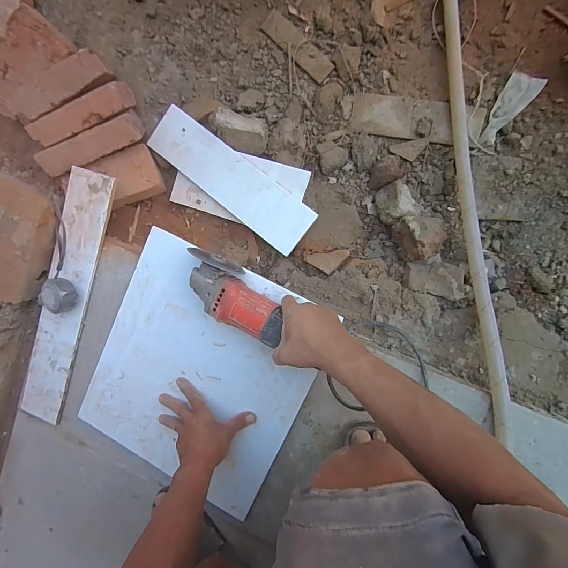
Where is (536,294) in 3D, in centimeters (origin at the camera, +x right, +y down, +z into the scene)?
(43.5, 1.9, 51.8)

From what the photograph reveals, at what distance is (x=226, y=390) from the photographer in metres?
0.522

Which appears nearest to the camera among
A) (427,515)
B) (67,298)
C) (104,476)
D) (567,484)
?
(427,515)

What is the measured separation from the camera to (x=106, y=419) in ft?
1.893

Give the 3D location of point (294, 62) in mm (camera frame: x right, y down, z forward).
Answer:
(20, -426, 580)

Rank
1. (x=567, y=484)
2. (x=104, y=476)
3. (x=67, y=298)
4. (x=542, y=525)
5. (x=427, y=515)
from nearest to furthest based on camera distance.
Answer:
(x=427, y=515) → (x=542, y=525) → (x=567, y=484) → (x=67, y=298) → (x=104, y=476)

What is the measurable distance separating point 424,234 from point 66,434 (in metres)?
0.787

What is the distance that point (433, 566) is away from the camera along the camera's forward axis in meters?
0.164

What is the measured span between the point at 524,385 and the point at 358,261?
327 millimetres

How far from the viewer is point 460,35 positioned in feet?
1.719

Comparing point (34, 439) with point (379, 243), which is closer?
point (379, 243)

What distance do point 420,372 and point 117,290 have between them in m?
0.552

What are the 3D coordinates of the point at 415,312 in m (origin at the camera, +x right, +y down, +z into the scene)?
(0.219, 0.048, 0.502)

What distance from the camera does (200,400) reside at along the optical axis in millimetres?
507

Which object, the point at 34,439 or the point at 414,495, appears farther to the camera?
the point at 34,439

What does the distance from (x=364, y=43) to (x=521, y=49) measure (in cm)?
26.7

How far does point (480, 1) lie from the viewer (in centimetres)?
52.4

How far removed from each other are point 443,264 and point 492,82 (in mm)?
334

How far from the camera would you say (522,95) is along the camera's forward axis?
52.1cm

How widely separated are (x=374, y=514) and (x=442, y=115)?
24.44 inches

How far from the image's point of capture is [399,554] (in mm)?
164

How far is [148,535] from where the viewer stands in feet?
1.078
